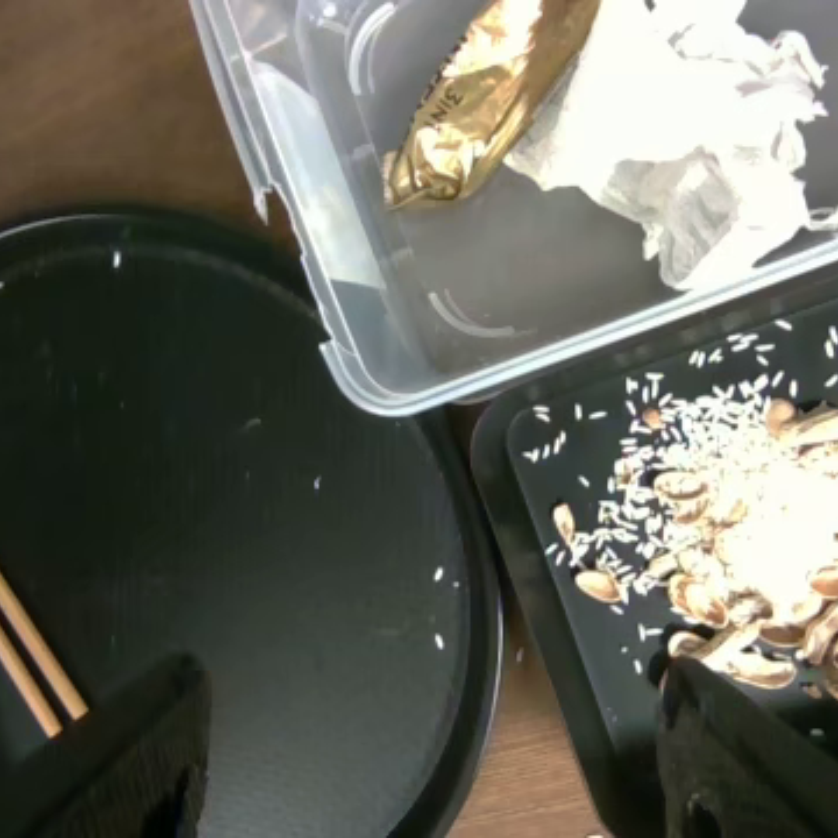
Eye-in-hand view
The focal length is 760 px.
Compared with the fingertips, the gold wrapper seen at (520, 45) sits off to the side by 0.033 m to the right.
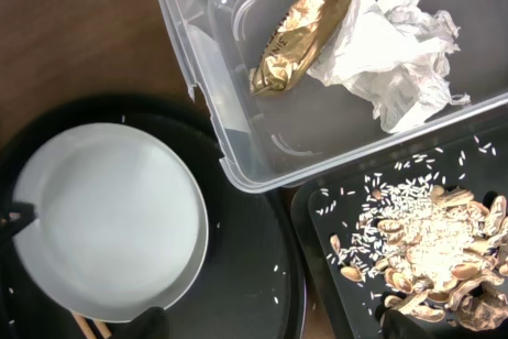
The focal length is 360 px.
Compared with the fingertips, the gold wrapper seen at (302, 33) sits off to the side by 0.023 m to the right.
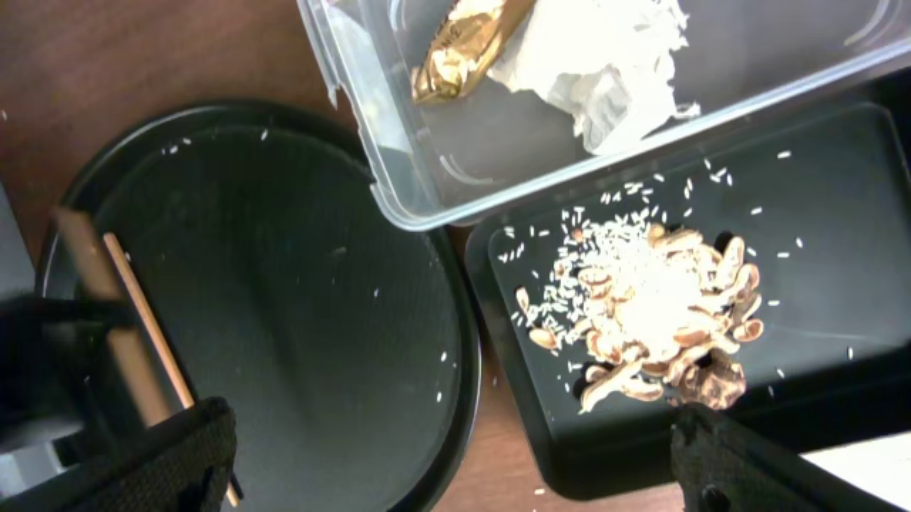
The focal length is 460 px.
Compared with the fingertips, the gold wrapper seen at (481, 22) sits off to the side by 0.017 m to the right.
